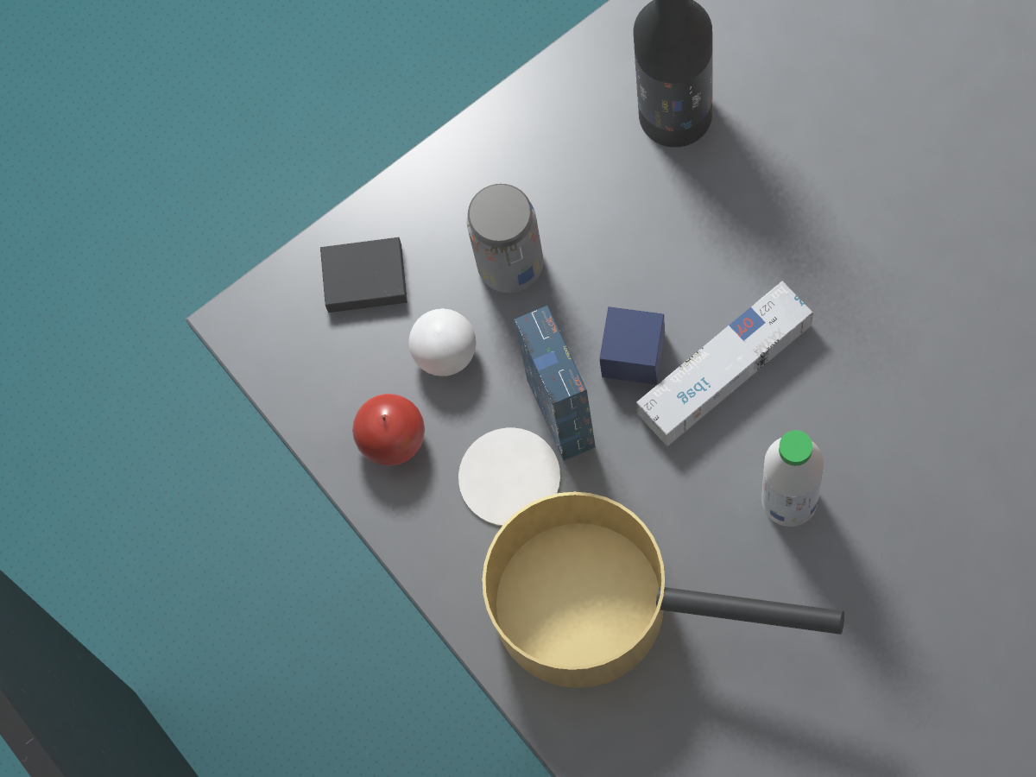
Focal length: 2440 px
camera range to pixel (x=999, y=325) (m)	2.41
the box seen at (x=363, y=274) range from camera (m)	2.46
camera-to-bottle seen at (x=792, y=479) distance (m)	2.24
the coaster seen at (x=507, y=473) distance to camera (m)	2.40
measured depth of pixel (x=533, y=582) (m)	2.36
